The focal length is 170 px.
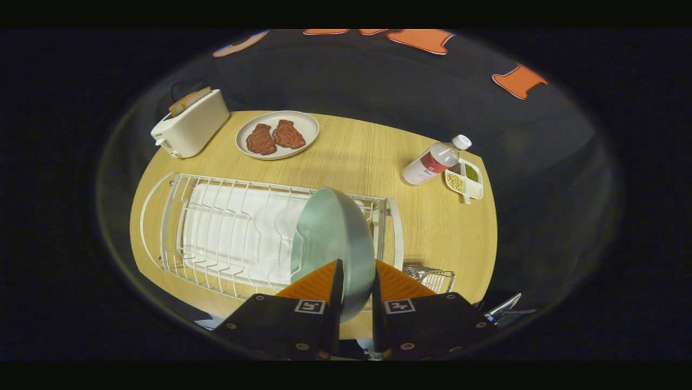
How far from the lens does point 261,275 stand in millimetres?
286

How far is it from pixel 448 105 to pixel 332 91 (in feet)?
1.15

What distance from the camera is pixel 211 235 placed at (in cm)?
27.2

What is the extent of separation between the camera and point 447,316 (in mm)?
59

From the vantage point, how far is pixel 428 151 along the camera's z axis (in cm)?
30.5

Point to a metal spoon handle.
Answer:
[506,307]

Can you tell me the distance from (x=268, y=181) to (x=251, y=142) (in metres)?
0.13

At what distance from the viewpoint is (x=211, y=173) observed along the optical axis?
30.2cm

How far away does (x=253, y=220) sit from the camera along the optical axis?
12.01 inches

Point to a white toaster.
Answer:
(192,127)

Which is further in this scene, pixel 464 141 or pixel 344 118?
pixel 344 118

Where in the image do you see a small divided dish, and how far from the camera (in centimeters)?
(466,180), 45.7 centimeters

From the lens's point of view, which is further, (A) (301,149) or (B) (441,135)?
(B) (441,135)

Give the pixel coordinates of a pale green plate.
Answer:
(335, 238)

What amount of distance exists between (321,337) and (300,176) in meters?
0.34

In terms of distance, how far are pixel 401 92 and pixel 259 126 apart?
1.305 feet

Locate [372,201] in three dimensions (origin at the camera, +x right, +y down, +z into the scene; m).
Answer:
(0.046, -0.025, 0.357)

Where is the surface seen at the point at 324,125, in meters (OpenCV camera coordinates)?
(-0.071, -0.237, 0.413)

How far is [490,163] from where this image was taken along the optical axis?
1.798 feet

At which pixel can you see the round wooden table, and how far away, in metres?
(368, 157), 0.410 metres

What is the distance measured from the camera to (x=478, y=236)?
16.56 inches

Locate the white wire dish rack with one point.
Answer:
(216, 233)
